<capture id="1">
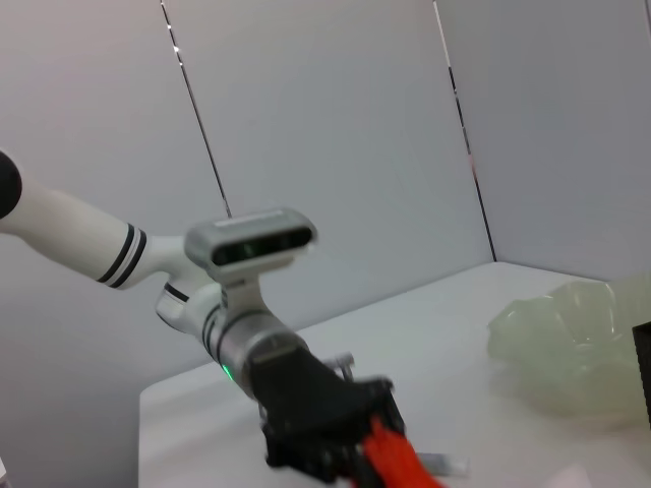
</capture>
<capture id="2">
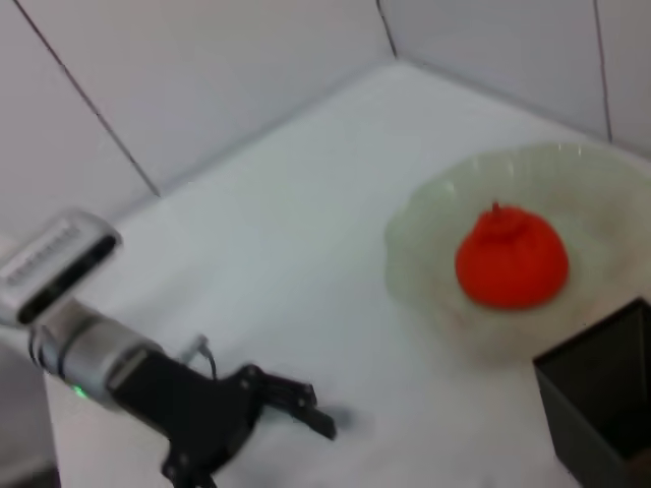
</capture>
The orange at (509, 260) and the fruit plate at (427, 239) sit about 9 centimeters from each other.
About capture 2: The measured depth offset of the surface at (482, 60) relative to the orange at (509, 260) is 24 centimeters.
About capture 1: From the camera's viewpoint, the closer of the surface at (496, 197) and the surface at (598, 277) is the surface at (598, 277).
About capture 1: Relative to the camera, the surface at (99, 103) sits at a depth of 84 centimeters.
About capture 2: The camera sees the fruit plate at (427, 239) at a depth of 55 centimeters.
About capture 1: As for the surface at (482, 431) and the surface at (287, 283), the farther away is the surface at (287, 283).
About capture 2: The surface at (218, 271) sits 68 centimeters from the camera.
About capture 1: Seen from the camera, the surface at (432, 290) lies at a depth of 96 centimeters.
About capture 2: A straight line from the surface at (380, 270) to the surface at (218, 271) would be 20 centimeters long.
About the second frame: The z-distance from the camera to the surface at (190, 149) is 85 centimeters.
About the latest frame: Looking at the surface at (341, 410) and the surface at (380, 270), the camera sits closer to the surface at (341, 410).
